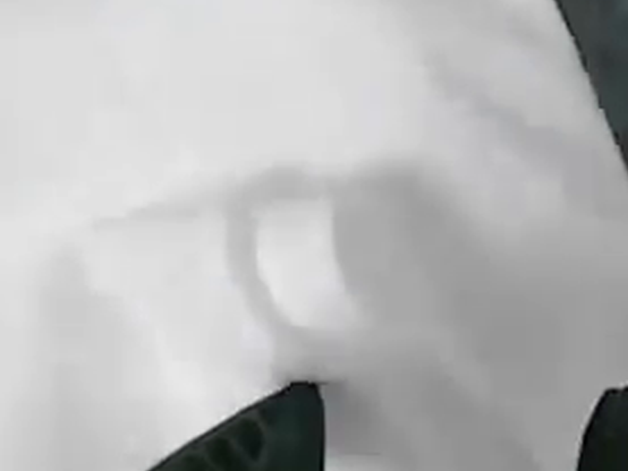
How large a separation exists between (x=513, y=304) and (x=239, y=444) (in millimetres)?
62

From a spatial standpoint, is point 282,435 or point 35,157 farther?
point 35,157

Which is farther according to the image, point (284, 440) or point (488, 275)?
point (488, 275)

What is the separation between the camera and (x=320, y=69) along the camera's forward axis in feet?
0.477

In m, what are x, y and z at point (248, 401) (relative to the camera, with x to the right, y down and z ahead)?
(-0.011, 0.028, 0.175)

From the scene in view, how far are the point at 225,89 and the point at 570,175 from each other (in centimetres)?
5.3

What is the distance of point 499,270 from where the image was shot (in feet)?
0.527

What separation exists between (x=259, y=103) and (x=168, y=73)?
0.52 inches

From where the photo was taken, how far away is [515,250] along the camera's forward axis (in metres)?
0.159

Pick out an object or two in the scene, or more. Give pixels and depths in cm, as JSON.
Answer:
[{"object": "white shirt", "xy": [109, 164], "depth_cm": 15.4}]

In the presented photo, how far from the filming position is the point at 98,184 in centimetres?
15.6

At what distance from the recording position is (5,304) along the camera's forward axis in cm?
17.0

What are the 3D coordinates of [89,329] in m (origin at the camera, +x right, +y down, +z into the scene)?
(-0.037, 0.016, 0.171)

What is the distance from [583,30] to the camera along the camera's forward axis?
0.145 meters

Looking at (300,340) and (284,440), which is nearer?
(284,440)

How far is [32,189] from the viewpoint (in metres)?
0.157

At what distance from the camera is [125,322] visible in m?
0.171
